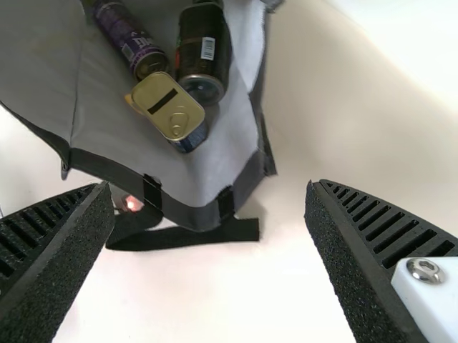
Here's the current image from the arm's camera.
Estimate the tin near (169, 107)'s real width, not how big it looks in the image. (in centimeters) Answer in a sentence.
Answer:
Edge to edge, the tin near (169, 107) spans 5.6 centimeters.
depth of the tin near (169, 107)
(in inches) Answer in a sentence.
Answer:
In this image, the depth of the tin near (169, 107) is roughly 13.3 inches.
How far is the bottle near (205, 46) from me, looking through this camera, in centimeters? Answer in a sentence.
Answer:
The distance from the camera to the bottle near (205, 46) is 34.7 centimeters.
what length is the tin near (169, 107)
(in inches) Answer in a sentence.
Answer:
The span of the tin near (169, 107) along its longest direction is 4.3 inches.
